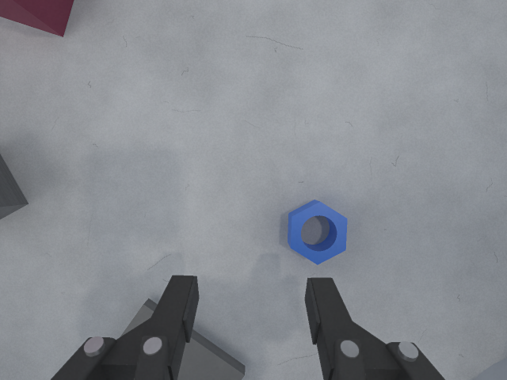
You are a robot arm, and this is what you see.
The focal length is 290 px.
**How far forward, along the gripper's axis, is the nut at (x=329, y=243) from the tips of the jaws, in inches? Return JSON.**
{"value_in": 1.4}

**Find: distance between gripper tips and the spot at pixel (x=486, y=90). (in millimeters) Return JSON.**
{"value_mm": 150}

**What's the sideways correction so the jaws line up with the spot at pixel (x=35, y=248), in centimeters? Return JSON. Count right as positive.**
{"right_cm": -11.2}

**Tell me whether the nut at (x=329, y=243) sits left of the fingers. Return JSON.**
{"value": false}

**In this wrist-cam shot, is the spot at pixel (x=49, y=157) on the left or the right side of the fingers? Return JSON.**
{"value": "left"}

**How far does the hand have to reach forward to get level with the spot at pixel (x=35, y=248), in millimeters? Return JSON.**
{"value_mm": 42}

